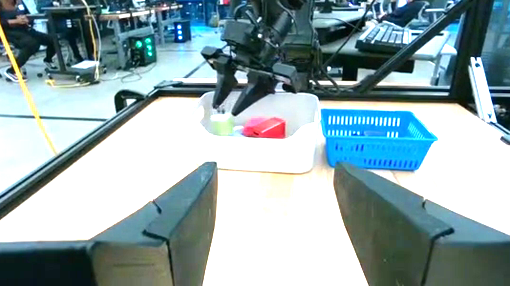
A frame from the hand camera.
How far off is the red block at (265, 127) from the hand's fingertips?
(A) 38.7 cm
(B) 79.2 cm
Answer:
(A)
